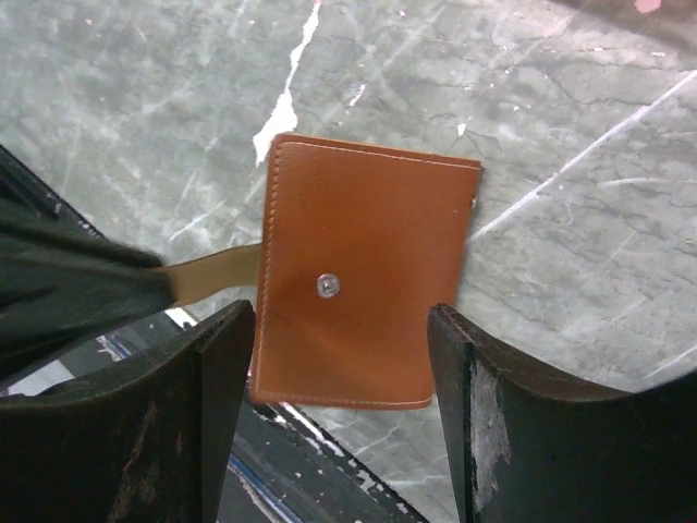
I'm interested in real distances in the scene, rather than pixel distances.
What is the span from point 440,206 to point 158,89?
178mm

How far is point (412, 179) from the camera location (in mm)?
158

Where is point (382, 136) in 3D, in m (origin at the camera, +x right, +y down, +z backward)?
(0.011, -0.052, -0.183)

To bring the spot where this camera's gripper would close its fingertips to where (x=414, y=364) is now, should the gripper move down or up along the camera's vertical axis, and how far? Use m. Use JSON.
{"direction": "down", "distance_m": 0.027}

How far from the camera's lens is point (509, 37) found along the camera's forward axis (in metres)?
0.155

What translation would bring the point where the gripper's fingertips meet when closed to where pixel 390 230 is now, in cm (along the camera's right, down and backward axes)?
(1.6, -2.7, -1.2)

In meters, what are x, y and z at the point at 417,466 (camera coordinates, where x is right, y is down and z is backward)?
(0.029, 0.099, -0.203)

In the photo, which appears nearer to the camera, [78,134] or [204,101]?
[204,101]

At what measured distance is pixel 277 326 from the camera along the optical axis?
164mm

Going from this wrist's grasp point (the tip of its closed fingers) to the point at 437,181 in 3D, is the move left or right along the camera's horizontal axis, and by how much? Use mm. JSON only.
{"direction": "right", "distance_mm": 33}

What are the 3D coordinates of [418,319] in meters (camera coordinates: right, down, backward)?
(0.025, 0.025, -0.172)

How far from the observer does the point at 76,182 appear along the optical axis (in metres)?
0.287

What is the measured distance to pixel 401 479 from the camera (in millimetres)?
209

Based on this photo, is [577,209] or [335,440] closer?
[577,209]

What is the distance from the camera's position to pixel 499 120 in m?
0.161

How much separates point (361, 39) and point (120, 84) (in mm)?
159

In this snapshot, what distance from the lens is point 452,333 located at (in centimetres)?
11.2

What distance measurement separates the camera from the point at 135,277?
0.136m

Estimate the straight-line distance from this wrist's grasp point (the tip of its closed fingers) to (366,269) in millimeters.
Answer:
20

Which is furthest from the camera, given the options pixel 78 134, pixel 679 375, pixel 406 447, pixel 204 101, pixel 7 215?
pixel 78 134

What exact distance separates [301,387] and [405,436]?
65 millimetres

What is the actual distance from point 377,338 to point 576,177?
3.74 inches

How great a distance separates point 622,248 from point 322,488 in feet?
0.620

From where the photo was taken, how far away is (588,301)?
0.158m

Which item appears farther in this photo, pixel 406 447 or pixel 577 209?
pixel 406 447

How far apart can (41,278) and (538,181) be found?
165mm

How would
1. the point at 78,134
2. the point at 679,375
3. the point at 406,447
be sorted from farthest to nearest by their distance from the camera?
the point at 78,134 > the point at 406,447 > the point at 679,375
